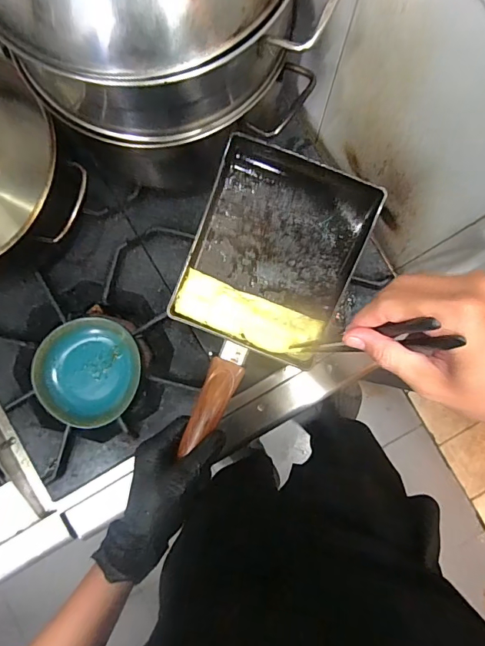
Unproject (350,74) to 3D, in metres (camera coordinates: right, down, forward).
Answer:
(0.130, -0.296, 0.518)

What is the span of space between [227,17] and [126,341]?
0.407 m

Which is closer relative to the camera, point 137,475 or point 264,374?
point 137,475

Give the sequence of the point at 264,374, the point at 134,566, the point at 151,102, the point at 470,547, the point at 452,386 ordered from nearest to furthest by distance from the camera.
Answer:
1. the point at 452,386
2. the point at 134,566
3. the point at 151,102
4. the point at 264,374
5. the point at 470,547

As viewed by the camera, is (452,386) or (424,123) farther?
(424,123)

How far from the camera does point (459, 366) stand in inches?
9.82

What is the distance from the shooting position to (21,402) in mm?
664

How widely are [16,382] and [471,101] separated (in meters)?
0.688

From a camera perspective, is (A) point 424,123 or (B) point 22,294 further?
(B) point 22,294

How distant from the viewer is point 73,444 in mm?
654

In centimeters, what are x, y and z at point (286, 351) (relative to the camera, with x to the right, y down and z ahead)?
(4.5, 3.0, 44.3)

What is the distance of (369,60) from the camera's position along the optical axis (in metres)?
0.468

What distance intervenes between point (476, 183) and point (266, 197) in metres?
0.203

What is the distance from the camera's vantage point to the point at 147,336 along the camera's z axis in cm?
66.5

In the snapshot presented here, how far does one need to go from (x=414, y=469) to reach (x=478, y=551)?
0.337 meters

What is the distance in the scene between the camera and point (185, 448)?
16.61 inches

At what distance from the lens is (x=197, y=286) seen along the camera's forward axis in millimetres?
438

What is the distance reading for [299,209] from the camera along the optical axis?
1.406ft

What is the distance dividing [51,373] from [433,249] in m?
0.541

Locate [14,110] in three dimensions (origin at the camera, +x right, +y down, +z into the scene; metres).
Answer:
(-0.328, -0.306, 0.634)

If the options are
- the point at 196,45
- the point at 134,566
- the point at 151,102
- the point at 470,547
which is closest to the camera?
the point at 134,566

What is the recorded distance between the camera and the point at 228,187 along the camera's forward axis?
0.432m

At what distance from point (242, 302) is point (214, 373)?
77 mm
